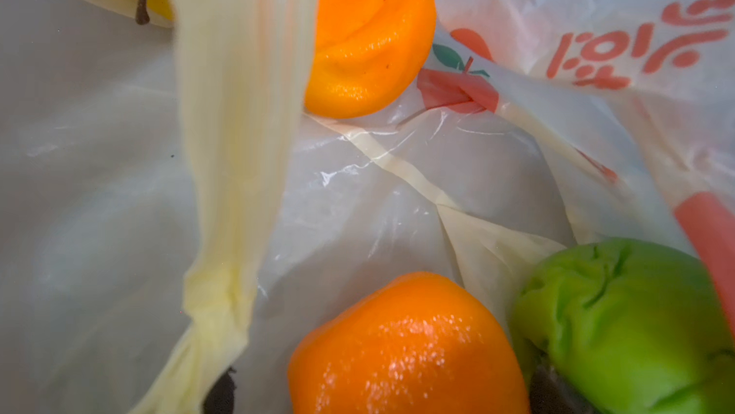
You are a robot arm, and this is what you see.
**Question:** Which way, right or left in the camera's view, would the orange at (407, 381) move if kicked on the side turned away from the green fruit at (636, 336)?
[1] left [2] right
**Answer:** 2

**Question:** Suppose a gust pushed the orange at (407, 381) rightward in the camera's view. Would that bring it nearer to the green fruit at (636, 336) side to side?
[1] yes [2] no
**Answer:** 1

